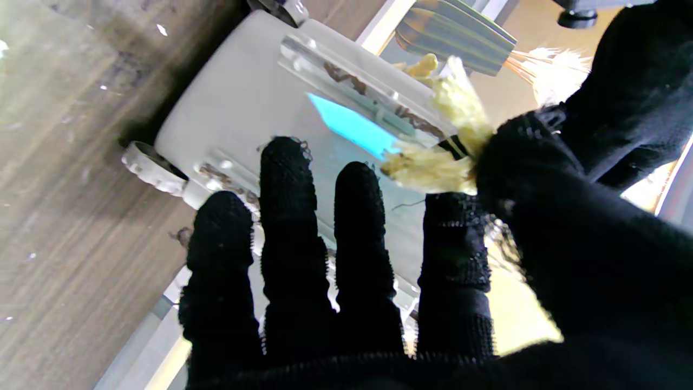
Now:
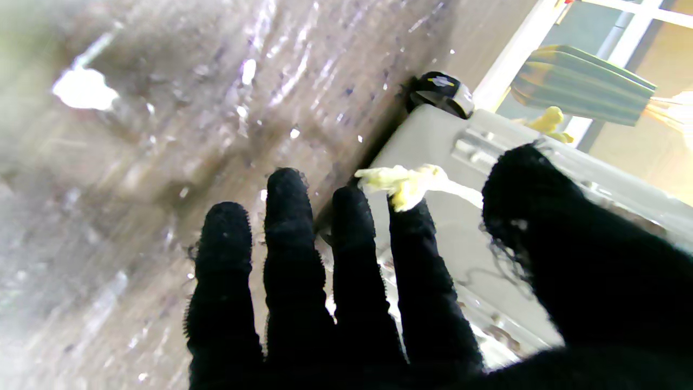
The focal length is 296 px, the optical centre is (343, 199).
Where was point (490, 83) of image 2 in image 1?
[377, 27]
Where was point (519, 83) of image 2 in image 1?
[403, 28]
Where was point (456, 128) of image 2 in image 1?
[279, 31]
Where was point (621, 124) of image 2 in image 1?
[484, 73]
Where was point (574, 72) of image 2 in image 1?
[451, 21]
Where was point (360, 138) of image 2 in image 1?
[163, 29]
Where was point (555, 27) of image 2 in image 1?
out of view
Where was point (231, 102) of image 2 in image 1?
out of view
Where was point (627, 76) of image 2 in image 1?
[495, 28]
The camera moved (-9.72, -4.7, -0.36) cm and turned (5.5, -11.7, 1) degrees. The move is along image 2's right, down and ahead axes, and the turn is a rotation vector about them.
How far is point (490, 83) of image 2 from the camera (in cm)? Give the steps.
In image 1: (377, 27)
Lens distortion: small
Without the rotation = (377, 27) rotated by (-5.5, 11.7, -1) degrees = (434, 56)
Parallax in x = 434 - 490 = -56 px
Pixels from centre = 434 - 343 = 91 px
Depth = (focal length * move right - pixels from centre * move ahead) / parallax = (296 * (-9.72) - 91 * (-0.36)) / (-56) = (-2877.12 - (-32.76)) / (-56) = -2844.36 / (-56) = 50.8 cm
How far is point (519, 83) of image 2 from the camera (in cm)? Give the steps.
In image 1: (403, 28)
Lens distortion: small
Without the rotation = (403, 28) rotated by (-5.5, 11.7, -1) degrees = (462, 53)
Parallax in x = 462 - 519 = -57 px
Pixels from centre = 462 - 343 = 119 px
Depth = (focal length * move right - pixels from centre * move ahead) / parallax = (296 * (-9.72) - 119 * (-0.36)) / (-57) = (-2877.12 - (-42.84)) / (-57) = -2834.28 / (-57) = 49.7 cm
